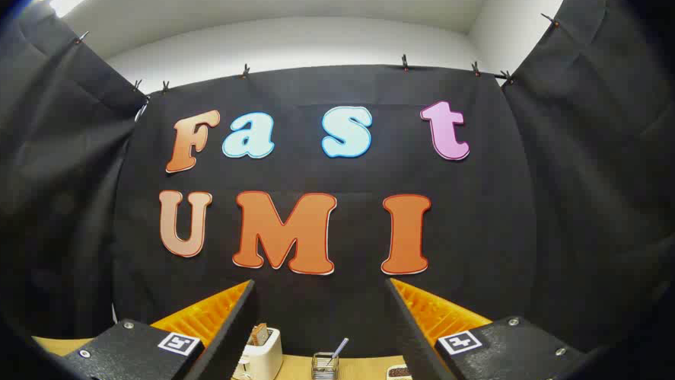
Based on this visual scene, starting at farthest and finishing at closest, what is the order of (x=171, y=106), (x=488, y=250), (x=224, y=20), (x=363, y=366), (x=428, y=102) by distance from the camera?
(x=224, y=20) → (x=171, y=106) → (x=428, y=102) → (x=488, y=250) → (x=363, y=366)

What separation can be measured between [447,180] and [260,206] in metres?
0.617

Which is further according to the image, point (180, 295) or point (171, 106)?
point (171, 106)

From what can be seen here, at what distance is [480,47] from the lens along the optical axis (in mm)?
1448

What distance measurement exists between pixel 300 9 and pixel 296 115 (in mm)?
1472

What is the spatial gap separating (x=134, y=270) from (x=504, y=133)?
5.473 feet

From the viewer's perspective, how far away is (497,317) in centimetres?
61.4

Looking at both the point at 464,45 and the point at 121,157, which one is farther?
the point at 464,45

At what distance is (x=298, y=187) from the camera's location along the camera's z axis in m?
0.788

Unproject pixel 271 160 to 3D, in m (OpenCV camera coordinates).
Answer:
(-0.226, -0.116, 0.827)

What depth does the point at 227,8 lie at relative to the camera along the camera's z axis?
135.7 cm

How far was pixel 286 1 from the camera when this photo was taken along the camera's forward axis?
1375 millimetres

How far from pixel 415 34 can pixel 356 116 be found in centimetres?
138.8

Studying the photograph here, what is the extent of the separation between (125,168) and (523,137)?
5.930 feet

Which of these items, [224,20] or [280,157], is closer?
[280,157]

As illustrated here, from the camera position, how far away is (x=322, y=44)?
1.469 m

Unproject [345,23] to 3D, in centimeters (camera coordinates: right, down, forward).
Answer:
(8.3, -148.3, 153.8)

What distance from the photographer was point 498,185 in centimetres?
74.2

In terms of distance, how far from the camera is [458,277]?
676 millimetres

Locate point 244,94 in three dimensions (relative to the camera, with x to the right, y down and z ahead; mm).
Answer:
(-399, -476, 953)

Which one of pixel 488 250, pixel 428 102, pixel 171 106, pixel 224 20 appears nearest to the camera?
pixel 488 250

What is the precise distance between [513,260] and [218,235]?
3.326 feet

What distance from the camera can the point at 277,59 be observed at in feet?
4.688
